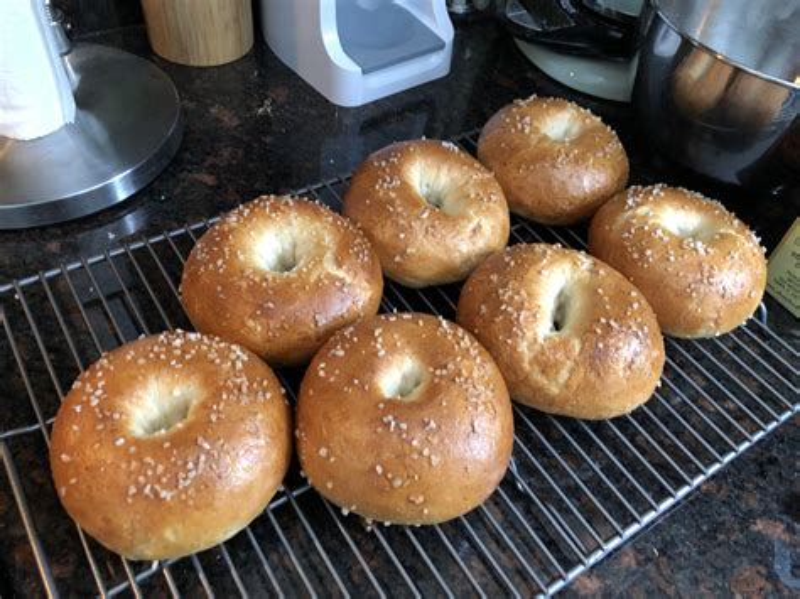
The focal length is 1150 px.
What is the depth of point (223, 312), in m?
0.520
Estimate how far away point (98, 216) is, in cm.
61.8
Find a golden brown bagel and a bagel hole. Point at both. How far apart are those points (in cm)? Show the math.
Golden brown bagel: at (171, 444), depth ≈ 45.9 cm
Bagel hole: at (161, 410), depth ≈ 48.7 cm
Difference across the image ≈ 1.5 cm
Depth difference = 48.7 - 45.9 = 2.8 cm
Straight-line distance = sqrt(difference across the image^2 + depth difference^2) = sqrt(1.5^2 + 2.8^2) = 3.2 cm
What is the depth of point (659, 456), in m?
0.532
